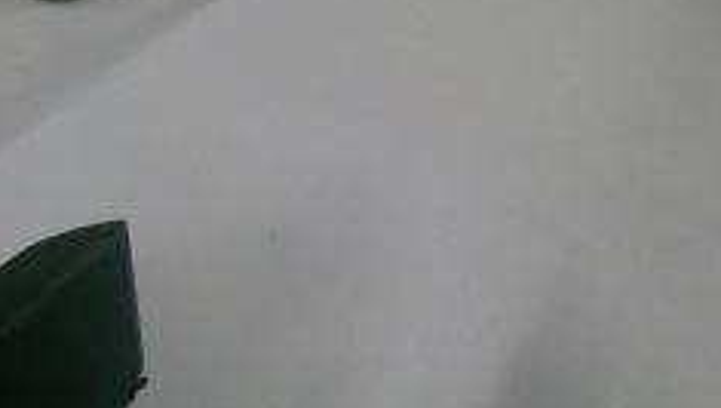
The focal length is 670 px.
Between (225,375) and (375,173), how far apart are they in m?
0.069

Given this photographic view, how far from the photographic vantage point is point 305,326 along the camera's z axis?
0.490 ft

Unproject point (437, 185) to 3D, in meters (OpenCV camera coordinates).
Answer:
(0.021, -0.005, 0.182)

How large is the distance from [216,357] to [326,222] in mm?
44

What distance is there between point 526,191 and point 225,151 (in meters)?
0.083

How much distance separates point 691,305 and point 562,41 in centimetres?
10.9

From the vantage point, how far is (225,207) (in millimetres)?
167

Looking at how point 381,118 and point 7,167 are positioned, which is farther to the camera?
point 381,118

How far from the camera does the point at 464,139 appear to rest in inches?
7.68

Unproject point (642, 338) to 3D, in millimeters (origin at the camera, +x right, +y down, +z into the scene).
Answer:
(69, 33, 159)

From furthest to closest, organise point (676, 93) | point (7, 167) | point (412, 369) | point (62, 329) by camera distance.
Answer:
point (676, 93), point (7, 167), point (412, 369), point (62, 329)

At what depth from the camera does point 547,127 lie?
0.203 meters

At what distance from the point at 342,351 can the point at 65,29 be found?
131 millimetres

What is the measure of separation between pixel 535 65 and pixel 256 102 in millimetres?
96

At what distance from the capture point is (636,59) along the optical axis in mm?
235

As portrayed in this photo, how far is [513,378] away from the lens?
14.8 cm

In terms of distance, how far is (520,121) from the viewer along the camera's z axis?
204 millimetres

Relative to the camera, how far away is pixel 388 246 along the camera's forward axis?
166mm

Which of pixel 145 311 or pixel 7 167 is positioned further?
pixel 7 167

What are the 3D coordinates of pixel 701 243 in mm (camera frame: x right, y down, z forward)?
(96, 11, 181)

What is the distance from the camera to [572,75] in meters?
0.223

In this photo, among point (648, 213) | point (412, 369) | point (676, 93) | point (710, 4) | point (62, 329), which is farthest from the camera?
point (710, 4)

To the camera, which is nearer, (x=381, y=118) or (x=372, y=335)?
(x=372, y=335)
